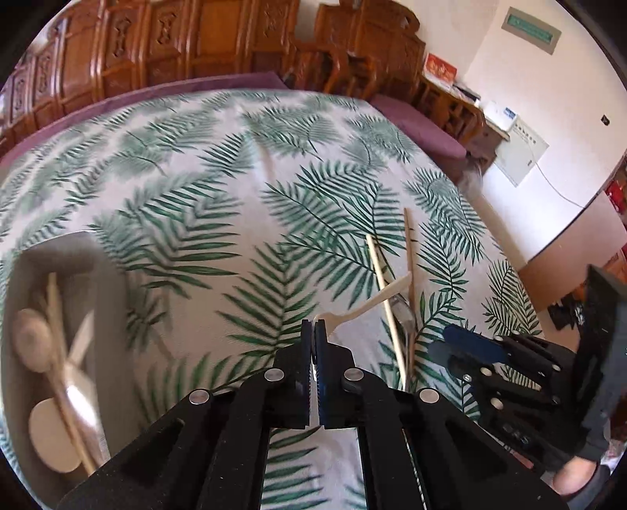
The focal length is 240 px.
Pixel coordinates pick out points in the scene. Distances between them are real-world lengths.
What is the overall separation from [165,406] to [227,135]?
33.9 cm

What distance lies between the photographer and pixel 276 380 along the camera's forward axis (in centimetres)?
7.6

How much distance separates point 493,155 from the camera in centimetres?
117.3

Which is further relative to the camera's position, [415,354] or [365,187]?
[365,187]

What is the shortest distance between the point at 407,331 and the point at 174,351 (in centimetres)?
19.2

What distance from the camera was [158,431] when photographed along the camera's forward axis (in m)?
0.046

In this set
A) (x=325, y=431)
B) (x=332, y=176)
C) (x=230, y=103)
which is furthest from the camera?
(x=230, y=103)

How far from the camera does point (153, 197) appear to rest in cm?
21.0

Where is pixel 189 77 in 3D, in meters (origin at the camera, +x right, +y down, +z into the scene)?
(-0.544, -0.831, 0.704)

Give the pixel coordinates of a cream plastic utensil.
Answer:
(368, 304)

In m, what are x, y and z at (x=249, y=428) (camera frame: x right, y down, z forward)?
(-0.017, 0.044, 0.053)

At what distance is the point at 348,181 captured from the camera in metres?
0.295

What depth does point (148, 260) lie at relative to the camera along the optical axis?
17.5 centimetres

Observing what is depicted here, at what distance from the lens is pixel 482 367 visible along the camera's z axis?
120 mm

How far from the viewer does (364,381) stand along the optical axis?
0.075 metres

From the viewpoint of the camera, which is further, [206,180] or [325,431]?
[206,180]

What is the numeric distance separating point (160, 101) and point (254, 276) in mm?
468

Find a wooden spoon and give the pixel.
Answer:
(31,337)

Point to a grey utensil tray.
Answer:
[98, 298]

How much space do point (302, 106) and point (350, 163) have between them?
0.215 m
